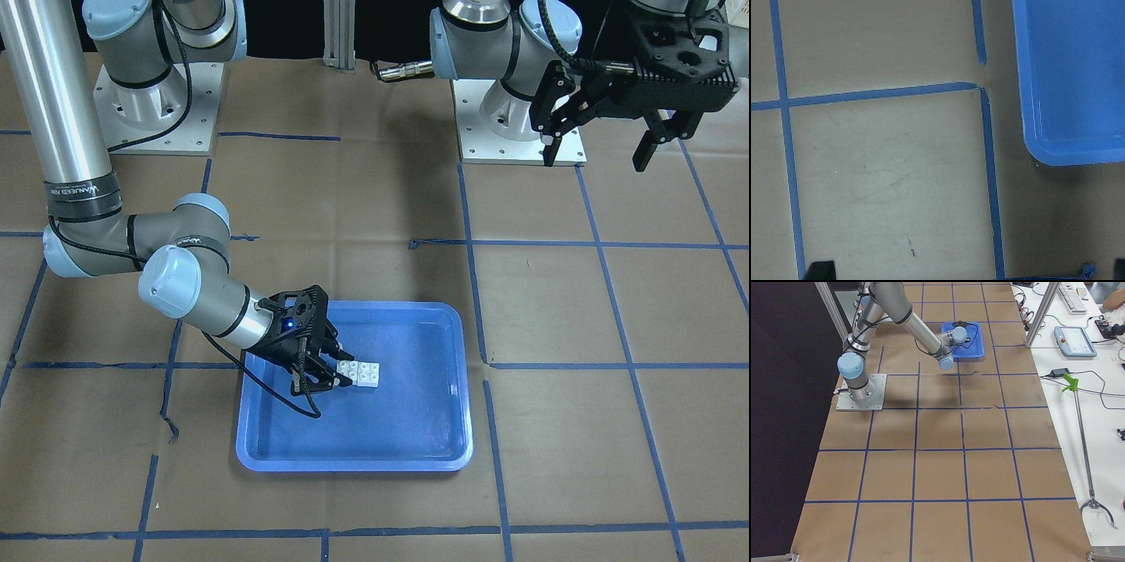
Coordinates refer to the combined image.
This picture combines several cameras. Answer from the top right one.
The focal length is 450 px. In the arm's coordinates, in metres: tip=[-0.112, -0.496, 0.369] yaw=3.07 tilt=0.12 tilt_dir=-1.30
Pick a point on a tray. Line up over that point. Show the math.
Tray: pixel (1115, 149)
Where the gripper would land: (968, 150)
Error right in the picture ≈ 0.161 m
Error up in the picture ≈ 0.003 m
Picture right, in the arm's axes = (cos(yaw), sin(yaw)) = (cos(3.07), sin(3.07)) = (-0.997, 0.072)
Picture up, in the arm's axes = (-sin(yaw), cos(yaw)) = (-0.072, -0.997)
Move = error right × picture right + error up × picture up = 0.161 × (-0.997, 0.072) + 0.003 × (-0.072, -0.997) = (-0.161, 0.009) m
Target = tip + move = (-0.112, -0.496) + (-0.161, 0.009) = (-0.273, -0.487) m
Length of the move = √((-0.161)² + 0.009²) = 0.161 m
Lined up before the move (within 0.02 m)? 0.161 ≥ 0.02, so no
